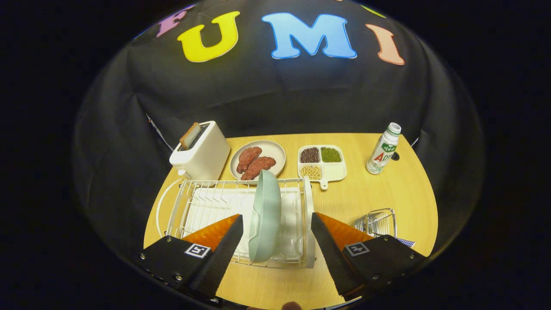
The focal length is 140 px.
the white toaster seen at (202, 150) vs the white bottle seen at (382, 148) farther = the white toaster
pixel (273, 99) distance from lens = 560 mm
pixel (178, 126) camera distance = 653 mm
